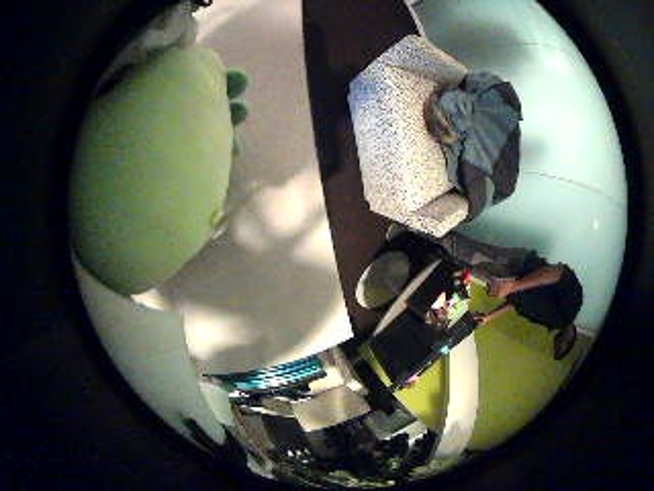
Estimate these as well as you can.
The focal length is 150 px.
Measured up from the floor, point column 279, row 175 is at 0mm.
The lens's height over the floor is 121mm.
